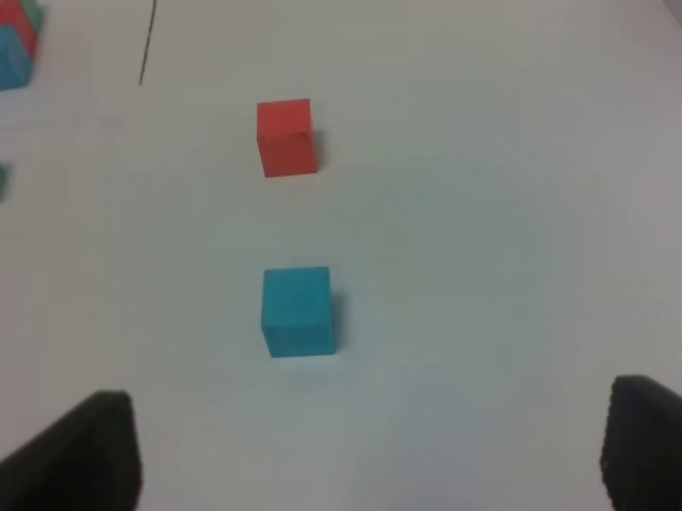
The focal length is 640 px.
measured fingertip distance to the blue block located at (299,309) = 9.8in
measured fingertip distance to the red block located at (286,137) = 14.0in
